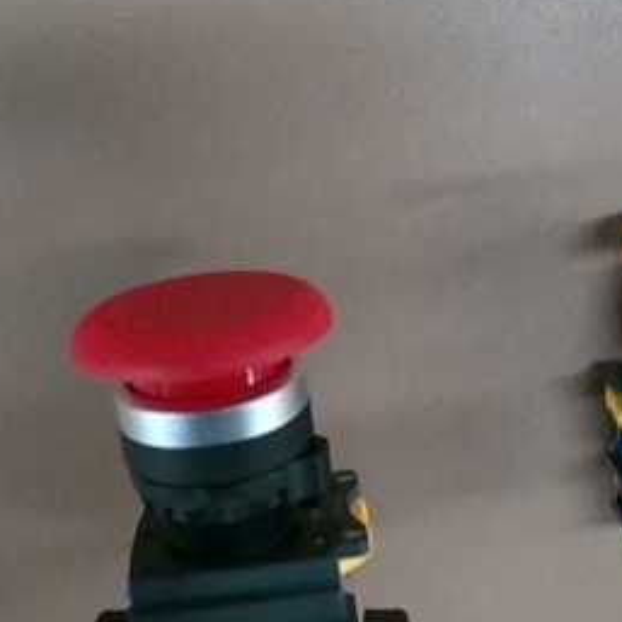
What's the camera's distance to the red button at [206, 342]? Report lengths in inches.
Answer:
5.1in
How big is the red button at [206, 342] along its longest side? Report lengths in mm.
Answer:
38mm
